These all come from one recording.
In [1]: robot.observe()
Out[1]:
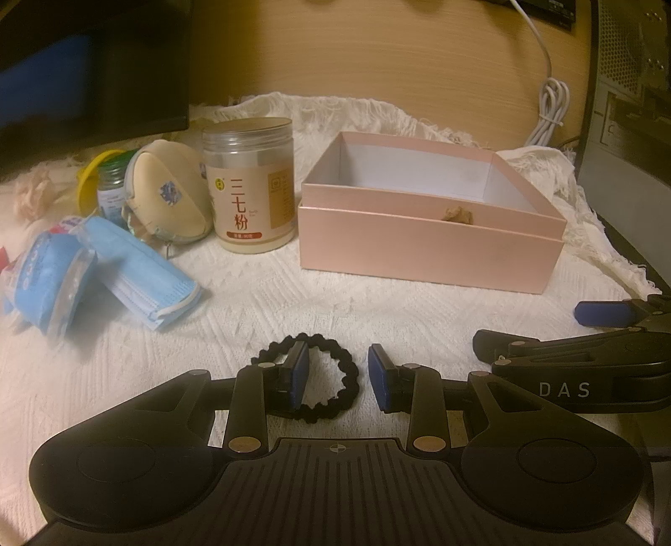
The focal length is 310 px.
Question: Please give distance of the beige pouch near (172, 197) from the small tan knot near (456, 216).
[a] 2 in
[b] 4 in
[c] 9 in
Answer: c

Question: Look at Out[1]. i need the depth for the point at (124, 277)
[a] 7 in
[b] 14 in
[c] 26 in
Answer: a

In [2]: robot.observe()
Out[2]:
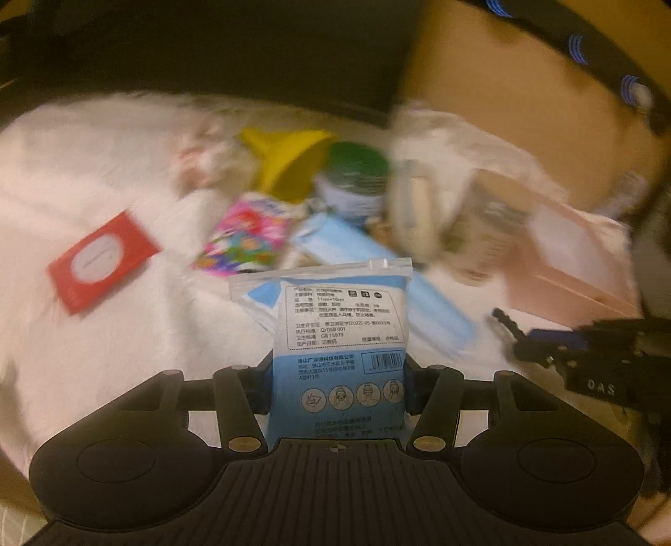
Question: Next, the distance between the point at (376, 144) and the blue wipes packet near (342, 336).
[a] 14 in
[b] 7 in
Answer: a

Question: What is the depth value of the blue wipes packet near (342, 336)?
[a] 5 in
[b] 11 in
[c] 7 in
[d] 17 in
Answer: a

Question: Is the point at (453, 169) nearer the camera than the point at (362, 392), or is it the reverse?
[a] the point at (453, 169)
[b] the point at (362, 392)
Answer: b

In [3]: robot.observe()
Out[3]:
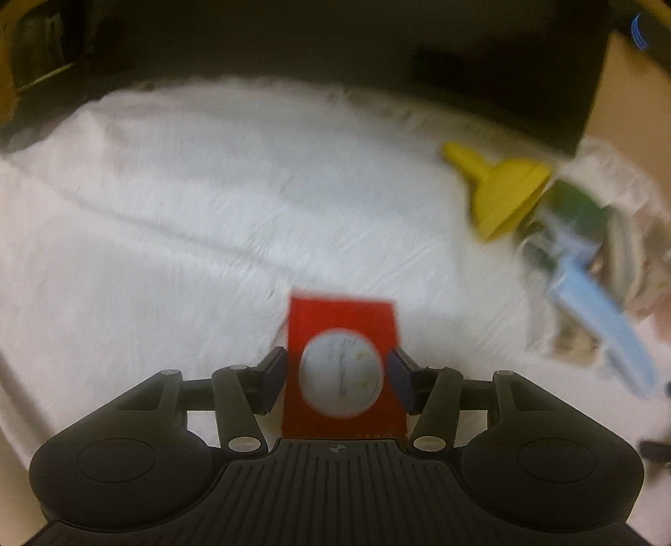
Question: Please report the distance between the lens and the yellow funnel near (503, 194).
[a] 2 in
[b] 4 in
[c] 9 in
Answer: c

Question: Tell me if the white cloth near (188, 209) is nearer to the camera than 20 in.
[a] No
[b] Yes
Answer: b

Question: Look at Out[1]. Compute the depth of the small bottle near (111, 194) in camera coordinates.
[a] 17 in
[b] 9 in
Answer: b

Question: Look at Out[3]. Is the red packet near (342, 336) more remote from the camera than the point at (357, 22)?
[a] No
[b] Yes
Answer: a

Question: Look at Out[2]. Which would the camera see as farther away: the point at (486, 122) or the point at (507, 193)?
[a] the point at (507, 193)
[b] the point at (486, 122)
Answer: b

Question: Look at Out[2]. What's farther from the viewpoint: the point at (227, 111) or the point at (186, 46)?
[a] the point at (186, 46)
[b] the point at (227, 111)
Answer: b

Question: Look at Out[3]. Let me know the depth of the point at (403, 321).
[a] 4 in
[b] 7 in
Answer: b

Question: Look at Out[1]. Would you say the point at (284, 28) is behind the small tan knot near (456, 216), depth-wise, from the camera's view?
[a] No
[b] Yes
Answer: b

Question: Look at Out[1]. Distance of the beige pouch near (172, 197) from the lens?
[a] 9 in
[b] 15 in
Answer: a

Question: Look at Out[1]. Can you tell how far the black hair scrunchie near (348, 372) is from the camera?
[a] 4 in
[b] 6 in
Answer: b

